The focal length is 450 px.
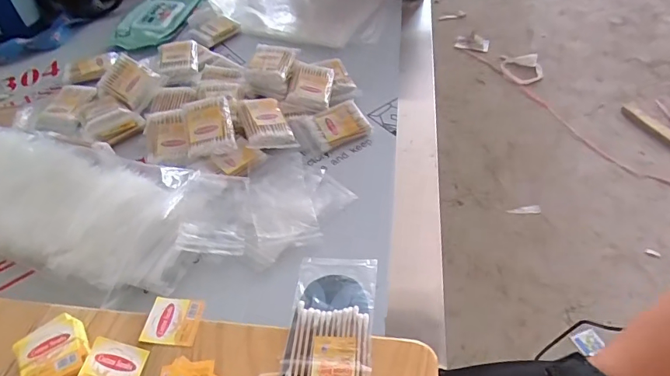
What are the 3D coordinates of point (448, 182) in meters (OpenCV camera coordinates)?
(0.287, -0.013, 1.140)

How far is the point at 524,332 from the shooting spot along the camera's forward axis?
0.871 m

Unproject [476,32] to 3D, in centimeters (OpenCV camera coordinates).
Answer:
(50.6, -56.0, 161.4)

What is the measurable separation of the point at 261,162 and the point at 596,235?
0.844m

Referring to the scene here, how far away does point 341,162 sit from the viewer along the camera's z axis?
0.553 metres

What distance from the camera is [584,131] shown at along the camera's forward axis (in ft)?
4.111

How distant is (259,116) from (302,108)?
0.209ft

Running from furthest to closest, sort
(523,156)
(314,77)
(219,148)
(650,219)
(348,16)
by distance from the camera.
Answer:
(523,156) → (650,219) → (348,16) → (314,77) → (219,148)

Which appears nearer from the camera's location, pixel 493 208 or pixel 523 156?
pixel 493 208

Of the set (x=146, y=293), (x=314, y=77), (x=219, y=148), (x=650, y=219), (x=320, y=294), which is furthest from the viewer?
(x=650, y=219)

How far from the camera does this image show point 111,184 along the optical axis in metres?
0.470

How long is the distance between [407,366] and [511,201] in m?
0.859

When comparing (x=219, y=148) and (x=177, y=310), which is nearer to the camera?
(x=177, y=310)

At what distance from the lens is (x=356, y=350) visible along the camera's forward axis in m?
0.331

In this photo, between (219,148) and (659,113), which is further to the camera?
(659,113)

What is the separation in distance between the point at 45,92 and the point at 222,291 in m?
0.460

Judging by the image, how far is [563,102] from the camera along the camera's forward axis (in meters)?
1.340

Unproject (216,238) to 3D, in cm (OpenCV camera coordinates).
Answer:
(-12.1, 5.1, 46.1)

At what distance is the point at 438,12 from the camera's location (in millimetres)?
1741

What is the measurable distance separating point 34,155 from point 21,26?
0.414 m

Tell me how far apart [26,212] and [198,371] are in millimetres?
253

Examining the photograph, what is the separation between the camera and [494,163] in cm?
119.2

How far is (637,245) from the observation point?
1013mm
